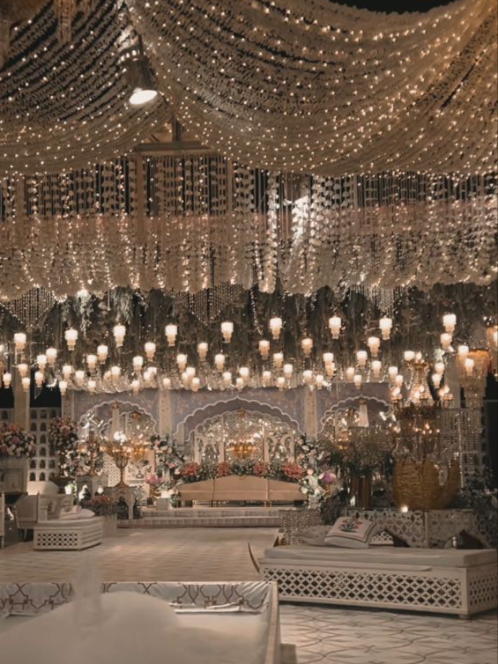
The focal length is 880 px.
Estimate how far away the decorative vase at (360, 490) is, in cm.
941.4
